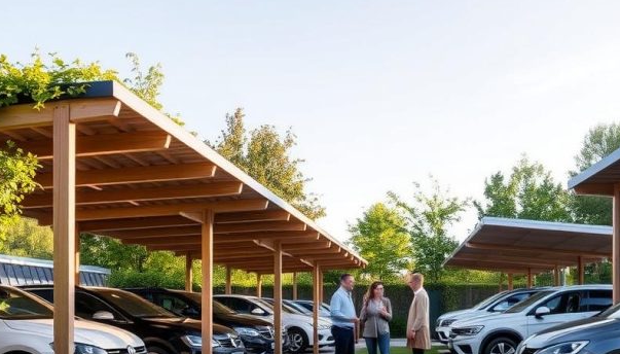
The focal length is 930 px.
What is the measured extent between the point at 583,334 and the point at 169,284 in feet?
93.3

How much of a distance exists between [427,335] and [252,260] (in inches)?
548

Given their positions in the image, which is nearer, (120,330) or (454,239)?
(120,330)

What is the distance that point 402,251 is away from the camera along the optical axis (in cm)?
4807

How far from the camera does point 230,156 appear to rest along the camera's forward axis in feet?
152

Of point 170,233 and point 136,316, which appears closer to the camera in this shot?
point 136,316

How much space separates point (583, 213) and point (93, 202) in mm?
54459

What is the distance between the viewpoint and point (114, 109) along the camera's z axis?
8.37 meters

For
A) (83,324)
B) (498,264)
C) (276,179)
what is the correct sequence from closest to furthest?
1. (83,324)
2. (498,264)
3. (276,179)

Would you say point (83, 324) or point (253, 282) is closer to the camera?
point (83, 324)

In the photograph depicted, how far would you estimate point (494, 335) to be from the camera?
16918 millimetres

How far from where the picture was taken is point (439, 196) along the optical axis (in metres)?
48.8

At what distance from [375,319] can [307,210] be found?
33.4m

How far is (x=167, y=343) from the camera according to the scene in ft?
47.0

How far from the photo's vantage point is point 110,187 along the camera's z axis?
1394 centimetres

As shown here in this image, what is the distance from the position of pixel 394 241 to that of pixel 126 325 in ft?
114

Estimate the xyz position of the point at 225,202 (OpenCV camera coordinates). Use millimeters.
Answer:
(-1284, 386, 14331)

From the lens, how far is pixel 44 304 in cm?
1218

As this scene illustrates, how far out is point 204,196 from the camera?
13511mm

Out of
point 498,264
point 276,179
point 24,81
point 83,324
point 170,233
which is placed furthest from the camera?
point 276,179

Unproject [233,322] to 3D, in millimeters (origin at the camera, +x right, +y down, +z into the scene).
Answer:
(-1491, 2869, 18431)

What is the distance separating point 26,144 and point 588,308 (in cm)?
1066

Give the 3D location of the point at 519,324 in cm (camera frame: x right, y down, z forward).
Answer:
(383, 270, 1670)
